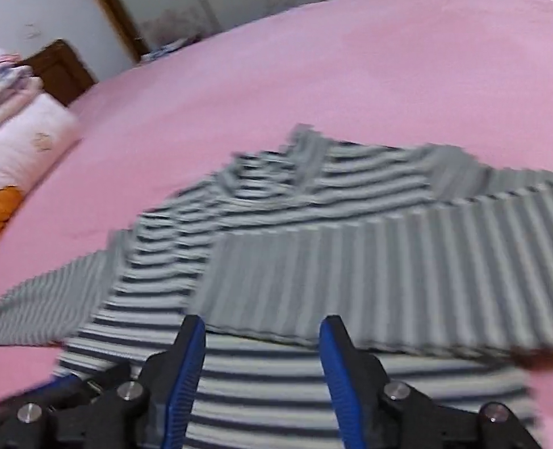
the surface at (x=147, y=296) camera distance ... 13.0 in.
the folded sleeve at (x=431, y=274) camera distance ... 9.2 in.
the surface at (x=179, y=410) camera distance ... 3.0 in.
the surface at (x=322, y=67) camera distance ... 23.9 in.
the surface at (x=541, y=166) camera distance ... 10.0 in.
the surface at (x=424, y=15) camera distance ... 26.3 in.
